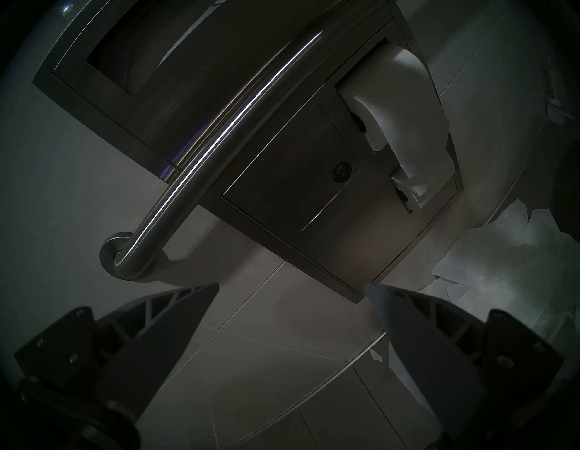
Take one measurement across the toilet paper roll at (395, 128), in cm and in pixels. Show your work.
True span ≈ 12.7 cm
Edges: (370, 144), (439, 103)
Apparent span = √((439 − 370)² + (144 − 103)²) = 80 px
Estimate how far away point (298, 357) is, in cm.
62.8
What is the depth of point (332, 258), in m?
0.467
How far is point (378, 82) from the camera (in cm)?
28.2
